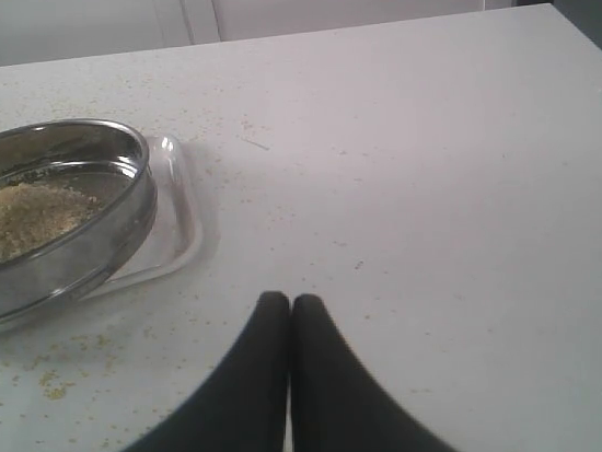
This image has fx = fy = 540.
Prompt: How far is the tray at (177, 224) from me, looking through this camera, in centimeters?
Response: The tray at (177, 224) sits about 40.9 cm away.

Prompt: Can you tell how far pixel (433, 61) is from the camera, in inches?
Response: It's about 22.3 in away.

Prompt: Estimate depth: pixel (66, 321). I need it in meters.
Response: It's roughly 0.352 m from the lens.

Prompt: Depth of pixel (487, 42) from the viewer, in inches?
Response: Pixel (487, 42) sits about 23.1 in away.

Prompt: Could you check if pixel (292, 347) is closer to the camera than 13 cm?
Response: yes

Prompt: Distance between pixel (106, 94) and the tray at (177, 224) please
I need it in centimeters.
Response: approx 28.2 cm

